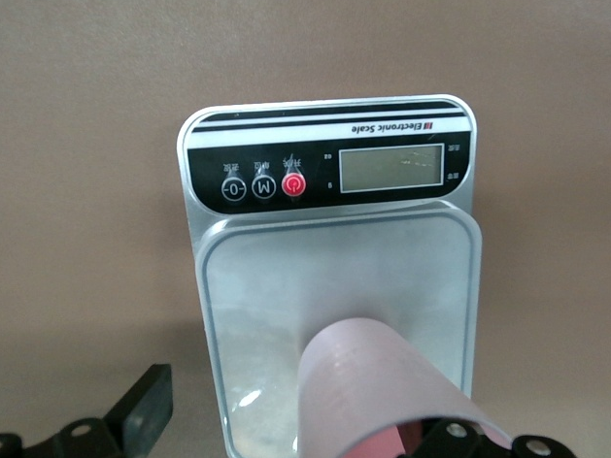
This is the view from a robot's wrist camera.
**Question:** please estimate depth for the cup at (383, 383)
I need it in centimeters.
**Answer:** 13.6

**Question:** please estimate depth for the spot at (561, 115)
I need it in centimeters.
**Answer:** 21.3

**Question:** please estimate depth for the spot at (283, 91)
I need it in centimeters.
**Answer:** 19.2

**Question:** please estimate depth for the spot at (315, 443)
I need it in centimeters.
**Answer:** 12.5

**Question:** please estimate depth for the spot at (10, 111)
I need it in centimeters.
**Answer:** 17.9

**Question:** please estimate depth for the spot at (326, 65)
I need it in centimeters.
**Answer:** 19.0

